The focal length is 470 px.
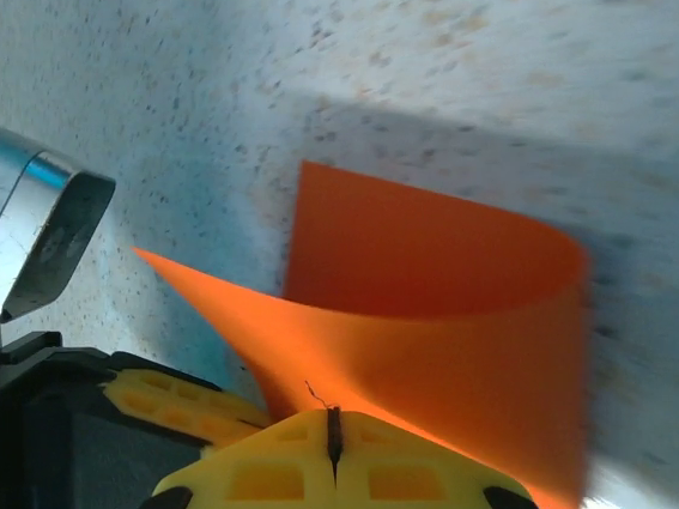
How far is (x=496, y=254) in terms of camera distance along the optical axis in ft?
0.329

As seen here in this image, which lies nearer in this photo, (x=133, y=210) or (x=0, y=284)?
(x=0, y=284)

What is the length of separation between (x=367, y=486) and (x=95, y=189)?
11.4 centimetres

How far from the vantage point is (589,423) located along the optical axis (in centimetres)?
9.2

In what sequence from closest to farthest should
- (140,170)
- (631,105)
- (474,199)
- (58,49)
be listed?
(631,105) → (474,199) → (140,170) → (58,49)

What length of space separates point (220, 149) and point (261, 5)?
4.7 centimetres

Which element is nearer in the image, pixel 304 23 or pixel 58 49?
pixel 304 23

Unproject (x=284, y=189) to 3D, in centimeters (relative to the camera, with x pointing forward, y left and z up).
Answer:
(14.3, 1.7, 2.0)

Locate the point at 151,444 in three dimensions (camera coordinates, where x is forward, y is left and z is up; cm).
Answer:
(11.6, 4.8, -4.8)

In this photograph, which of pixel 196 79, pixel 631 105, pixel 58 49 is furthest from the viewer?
pixel 58 49

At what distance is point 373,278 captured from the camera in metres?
0.124

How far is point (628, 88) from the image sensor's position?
0.082 meters

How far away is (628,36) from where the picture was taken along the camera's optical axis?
81 mm

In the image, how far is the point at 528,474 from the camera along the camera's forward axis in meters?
0.099

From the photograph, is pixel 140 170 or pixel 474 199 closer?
pixel 474 199

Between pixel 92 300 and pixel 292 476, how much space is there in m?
0.229

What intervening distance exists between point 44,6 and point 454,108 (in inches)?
10.37

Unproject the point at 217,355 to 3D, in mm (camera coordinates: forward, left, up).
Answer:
(178, 47, -39)

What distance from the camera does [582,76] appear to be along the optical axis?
8.7 centimetres

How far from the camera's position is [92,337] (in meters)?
0.262

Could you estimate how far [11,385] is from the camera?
0.118 meters
